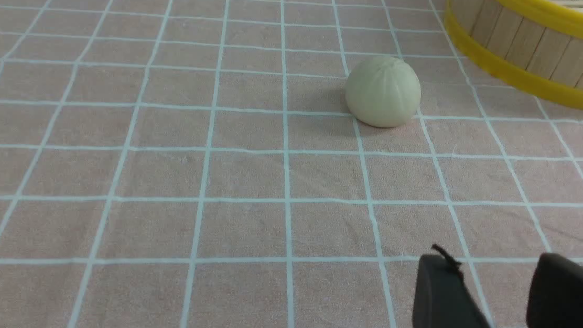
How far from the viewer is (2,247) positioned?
0.233 m

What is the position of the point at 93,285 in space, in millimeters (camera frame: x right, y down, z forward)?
(-91, 56, 221)

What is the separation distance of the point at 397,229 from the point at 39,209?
0.188 metres

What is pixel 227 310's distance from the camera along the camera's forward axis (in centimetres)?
21.7

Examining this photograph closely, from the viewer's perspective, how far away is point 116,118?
302mm

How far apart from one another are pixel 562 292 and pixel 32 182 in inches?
10.10

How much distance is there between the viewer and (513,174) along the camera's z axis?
11.47 inches

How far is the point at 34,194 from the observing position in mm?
256

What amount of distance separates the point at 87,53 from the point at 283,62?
0.140 meters

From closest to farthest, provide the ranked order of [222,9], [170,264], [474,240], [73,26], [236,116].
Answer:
[170,264], [474,240], [236,116], [73,26], [222,9]

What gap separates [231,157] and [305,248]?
0.252 feet

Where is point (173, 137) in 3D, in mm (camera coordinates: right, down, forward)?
(-72, -16, 293)

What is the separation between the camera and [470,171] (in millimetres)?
291

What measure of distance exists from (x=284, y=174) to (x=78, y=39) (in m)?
0.200

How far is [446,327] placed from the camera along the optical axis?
0.280 ft

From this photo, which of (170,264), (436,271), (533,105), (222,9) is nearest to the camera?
(436,271)

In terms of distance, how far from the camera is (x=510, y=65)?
1.157 ft

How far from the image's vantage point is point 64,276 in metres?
0.224

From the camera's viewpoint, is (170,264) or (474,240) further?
(474,240)

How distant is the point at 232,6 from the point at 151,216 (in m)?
0.231

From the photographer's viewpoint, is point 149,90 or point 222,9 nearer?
point 149,90

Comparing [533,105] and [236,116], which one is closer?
[236,116]

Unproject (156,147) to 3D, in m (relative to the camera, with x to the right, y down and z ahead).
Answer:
(-0.081, -0.010, 0.287)
